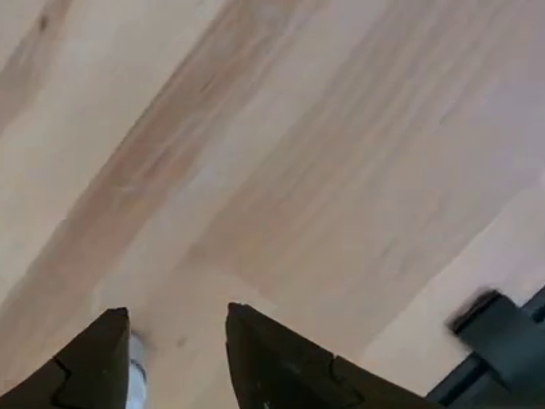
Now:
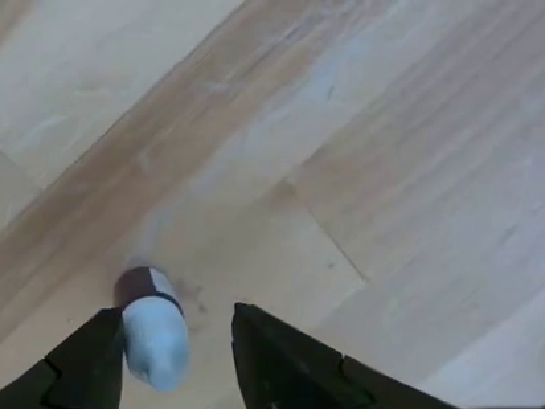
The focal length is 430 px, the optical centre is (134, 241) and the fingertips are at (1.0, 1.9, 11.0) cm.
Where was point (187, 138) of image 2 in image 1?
[114, 227]
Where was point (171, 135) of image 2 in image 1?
[101, 227]
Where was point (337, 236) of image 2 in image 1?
[246, 277]
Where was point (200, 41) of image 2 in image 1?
[108, 158]
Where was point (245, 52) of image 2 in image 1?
[144, 159]
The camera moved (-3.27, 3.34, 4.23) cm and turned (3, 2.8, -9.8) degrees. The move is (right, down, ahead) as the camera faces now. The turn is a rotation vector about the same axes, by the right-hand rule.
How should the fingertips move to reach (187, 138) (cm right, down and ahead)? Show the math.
Match in image 1: (114, 227)
Lens distortion: small
Without the rotation = (114, 227) rotated by (-3, -2.8, 9.8) degrees = (94, 244)
Disparity in y = 244 - 138 = 106 px
Pixels from centre = 244 - 241 = 3 px
Depth = (focal length × move down - pixels from centre × move ahead) / disparity = (430 × 3.34 - 3 × 4.23) / 106 = (1436.2 - 12.69) / 106 = 1423.51 / 106 = 13.4 cm
Right of the camera = (x - centre x) × depth / focal length = (187 - 134) × 13.4 / 430 = 1.7 cm
Down from the camera = (y - centre y) × depth / focal length = (138 - 241) × 13.4 / 430 = -3.2 cm
From the fingertips = (right, down, depth) - fingertips = (1.7, -3.2, 13.4) - (1.0, 1.9, 11.0) = (0.7, -5.1, 2.4) cm
Between the fingers? no
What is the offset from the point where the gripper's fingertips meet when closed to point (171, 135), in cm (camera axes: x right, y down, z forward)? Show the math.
Match in image 1: (101, 227)
Lens distortion: small
Without the rotation = (101, 227) rotated by (-3, -2.8, 9.8) degrees = (81, 242)
Disparity in y = 242 - 135 = 107 px
Pixels from centre = 242 - 241 = 1 px
Depth = (focal length × move down - pixels from centre × move ahead) / disparity = (430 × 3.34 - 1 × 4.23) / 107 = (1436.2 - 4.23) / 107 = 1431.97 / 107 = 13.4 cm
Right of the camera = (x - centre x) × depth / focal length = (171 - 134) × 13.4 / 430 = 1.2 cm
Down from the camera = (y - centre y) × depth / focal length = (135 - 241) × 13.4 / 430 = -3.3 cm
From the fingertips = (right, down, depth) - fingertips = (1.2, -3.3, 13.4) - (1.0, 1.9, 11.0) = (0.2, -5.2, 2.4) cm
Between the fingers? no
